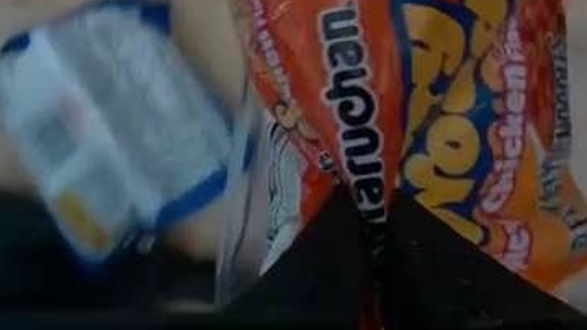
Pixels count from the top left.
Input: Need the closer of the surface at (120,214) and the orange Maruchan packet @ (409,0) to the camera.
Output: orange Maruchan packet @ (409,0)
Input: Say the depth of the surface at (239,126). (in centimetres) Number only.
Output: 30.3
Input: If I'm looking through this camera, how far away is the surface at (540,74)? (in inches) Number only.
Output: 4.7
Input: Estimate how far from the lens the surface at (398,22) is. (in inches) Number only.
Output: 3.9
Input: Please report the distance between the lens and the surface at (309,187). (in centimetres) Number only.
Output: 10.6
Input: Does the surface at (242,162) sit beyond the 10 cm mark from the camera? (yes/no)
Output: yes
